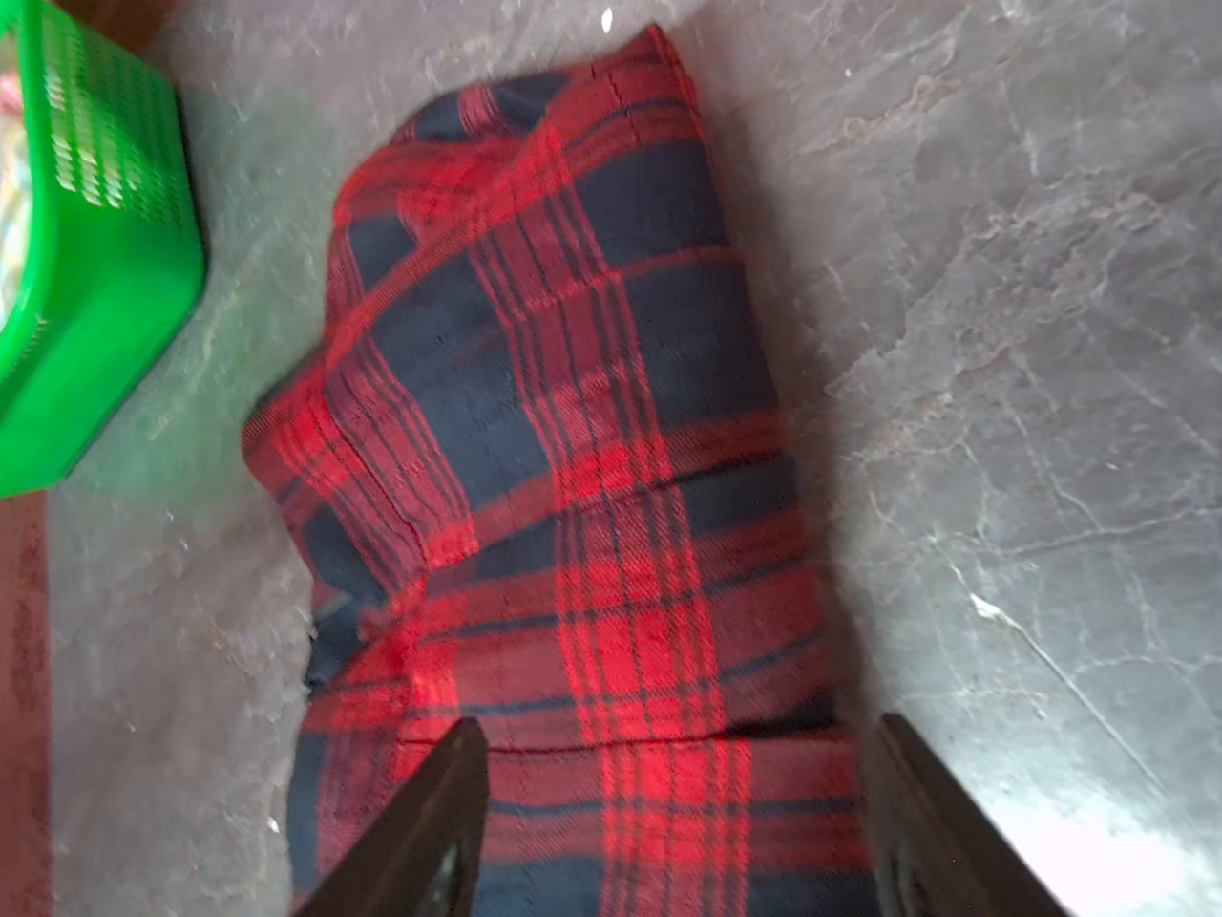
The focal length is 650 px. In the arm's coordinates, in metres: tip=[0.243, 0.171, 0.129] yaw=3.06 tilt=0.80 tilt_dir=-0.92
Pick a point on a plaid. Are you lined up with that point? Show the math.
Plaid: pixel (524, 467)
Going straight down, the gripper lands at: (886, 598)
Gap right in the picture ~ -0.083 m
Gap up in the picture ~ 0.037 m
Picture right, in the arm's axes = (cos(yaw), sin(yaw)) = (cos(3.06), sin(3.06)) = (-0.997, 0.082)
Picture up, in the arm's axes = (-sin(yaw), cos(yaw)) = (-0.082, -0.997)
Move = gap right * picture right + gap up * picture up = -0.083 * (-0.997, 0.082) + 0.037 * (-0.082, -0.997) = (0.080, -0.044) m
New position = tip + move = (0.243, 0.171) + (0.080, -0.044) = (0.323, 0.127) m
Distance to move = sqrt(0.080**2 + (-0.044)**2) = 0.091 m
Lined up (within 0.02 m)? 0.091 >= 0.02, so no
